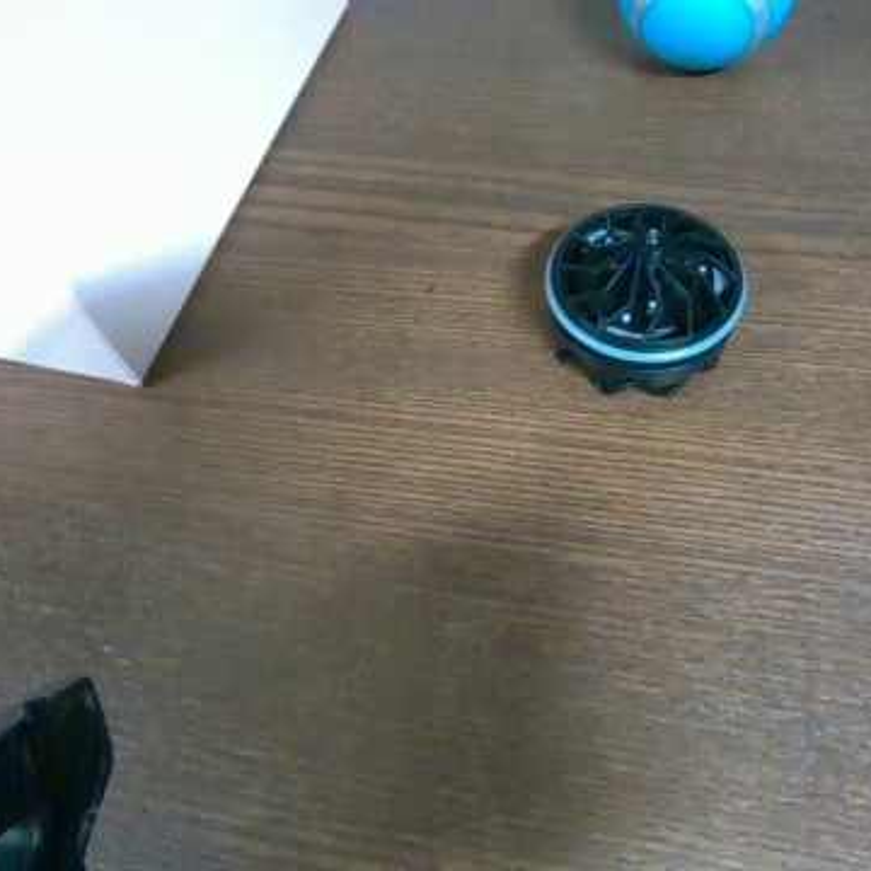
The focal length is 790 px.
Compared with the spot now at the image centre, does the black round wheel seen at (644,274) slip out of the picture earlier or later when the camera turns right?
later
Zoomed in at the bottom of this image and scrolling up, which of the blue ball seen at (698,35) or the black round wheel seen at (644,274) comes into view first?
the black round wheel
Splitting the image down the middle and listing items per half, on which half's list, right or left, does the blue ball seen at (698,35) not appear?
left
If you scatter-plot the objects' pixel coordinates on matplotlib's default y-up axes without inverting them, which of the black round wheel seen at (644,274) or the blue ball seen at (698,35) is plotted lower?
the blue ball
